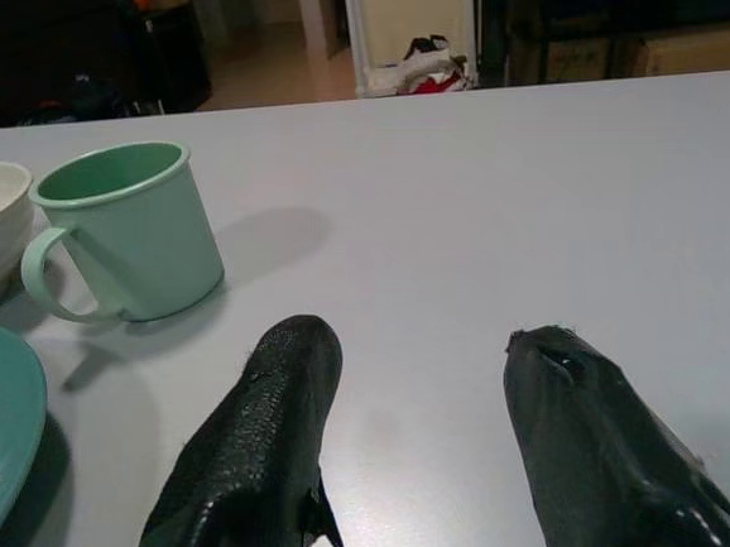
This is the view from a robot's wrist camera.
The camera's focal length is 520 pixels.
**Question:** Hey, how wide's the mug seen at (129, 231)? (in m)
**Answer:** 0.099

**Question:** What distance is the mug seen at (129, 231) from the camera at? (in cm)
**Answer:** 27.6

